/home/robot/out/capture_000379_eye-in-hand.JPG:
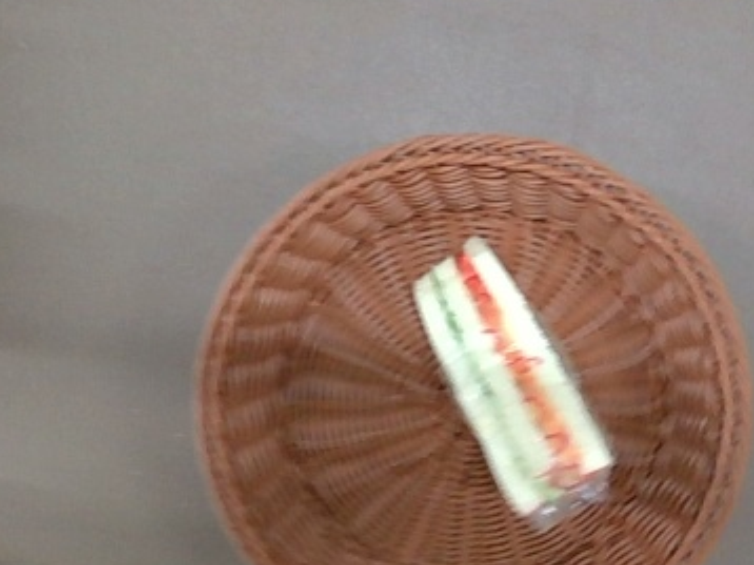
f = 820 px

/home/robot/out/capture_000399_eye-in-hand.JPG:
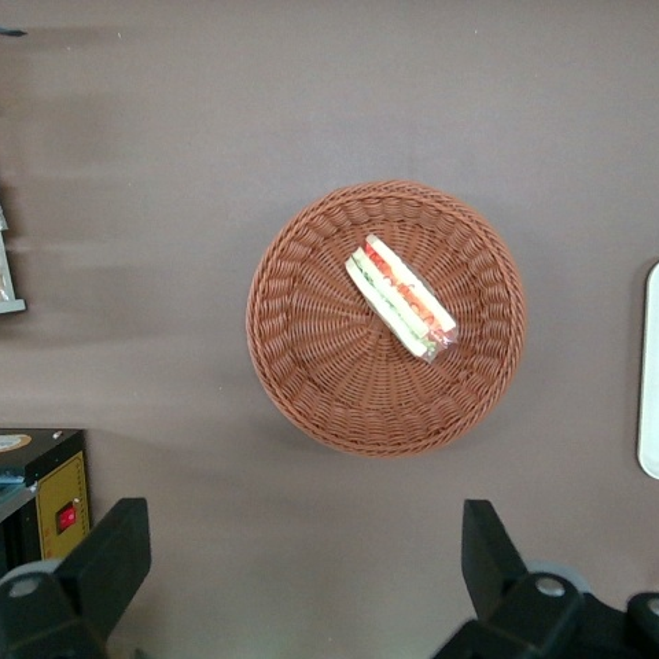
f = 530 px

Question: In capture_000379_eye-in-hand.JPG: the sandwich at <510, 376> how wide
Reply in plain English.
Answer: 52mm or so.

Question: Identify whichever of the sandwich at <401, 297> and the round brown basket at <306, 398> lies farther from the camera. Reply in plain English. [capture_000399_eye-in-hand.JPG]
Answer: I'd go with the round brown basket.

